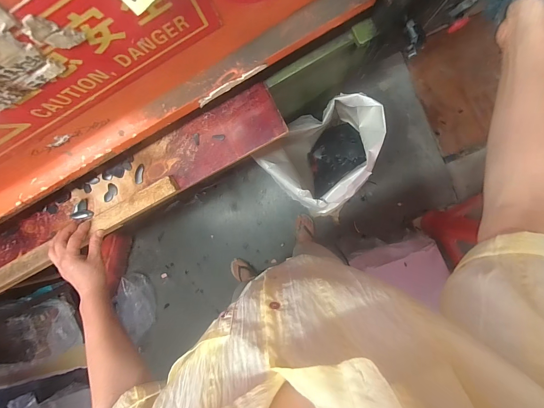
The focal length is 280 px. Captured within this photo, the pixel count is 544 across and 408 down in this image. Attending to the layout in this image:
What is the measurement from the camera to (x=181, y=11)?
265 mm

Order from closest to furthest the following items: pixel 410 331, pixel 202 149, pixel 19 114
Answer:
pixel 410 331, pixel 19 114, pixel 202 149

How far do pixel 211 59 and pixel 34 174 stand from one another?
0.328 metres

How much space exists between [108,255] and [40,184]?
3.493 ft

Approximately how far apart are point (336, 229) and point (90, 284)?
111.1cm

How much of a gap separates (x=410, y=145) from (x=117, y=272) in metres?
1.591

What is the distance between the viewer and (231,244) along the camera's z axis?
4.704 feet

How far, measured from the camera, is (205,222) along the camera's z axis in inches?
56.70

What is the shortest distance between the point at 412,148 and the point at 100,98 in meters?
1.283

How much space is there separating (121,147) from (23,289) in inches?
60.06

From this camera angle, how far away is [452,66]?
3.802ft

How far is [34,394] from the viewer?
49.46 inches

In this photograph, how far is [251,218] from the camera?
1.410 metres

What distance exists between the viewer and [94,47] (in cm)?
25.3

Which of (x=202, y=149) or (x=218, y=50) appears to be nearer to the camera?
(x=218, y=50)

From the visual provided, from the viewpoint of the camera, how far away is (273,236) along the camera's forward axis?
139.6cm

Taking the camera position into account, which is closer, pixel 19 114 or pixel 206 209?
pixel 19 114

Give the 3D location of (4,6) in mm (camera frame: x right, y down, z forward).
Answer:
(-175, -130, 181)

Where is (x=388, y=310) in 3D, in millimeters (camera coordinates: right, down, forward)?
(104, 96, 248)

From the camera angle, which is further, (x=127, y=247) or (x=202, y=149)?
(x=127, y=247)

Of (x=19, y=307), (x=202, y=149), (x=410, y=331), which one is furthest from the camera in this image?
(x=19, y=307)

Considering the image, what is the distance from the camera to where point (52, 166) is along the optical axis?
1.377ft

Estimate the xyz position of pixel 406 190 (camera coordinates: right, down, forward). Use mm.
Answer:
(639, -64, 1309)
